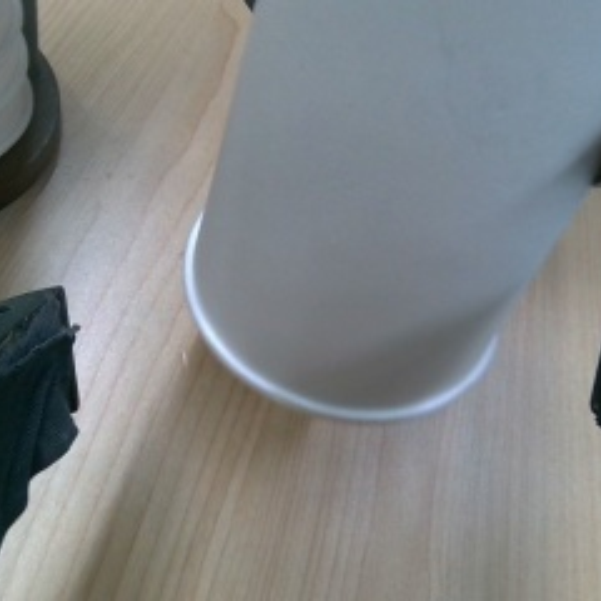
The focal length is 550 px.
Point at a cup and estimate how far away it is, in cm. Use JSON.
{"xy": [426, 113], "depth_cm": 7.6}
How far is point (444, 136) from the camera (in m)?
0.077
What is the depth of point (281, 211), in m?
0.097
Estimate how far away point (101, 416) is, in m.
0.158
